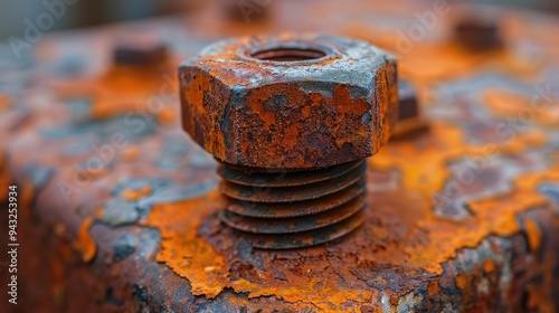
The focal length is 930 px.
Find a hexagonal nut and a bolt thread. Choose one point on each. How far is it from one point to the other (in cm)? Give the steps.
Hexagonal nut: at (289, 100), depth ≈ 13.5 cm
Bolt thread: at (293, 204), depth ≈ 14.5 cm
Gap across the image ≈ 1.6 cm
Depth gap = 14.5 − 13.5 = 1.0 cm
Total distance = √(gap across the image² + depth gap²) = √(1.6² + 1.0²) = 1.9 cm
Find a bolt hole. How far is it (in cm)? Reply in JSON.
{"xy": [287, 55], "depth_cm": 15.3}
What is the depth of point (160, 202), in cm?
16.8
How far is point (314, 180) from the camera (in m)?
0.143
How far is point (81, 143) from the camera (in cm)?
19.4
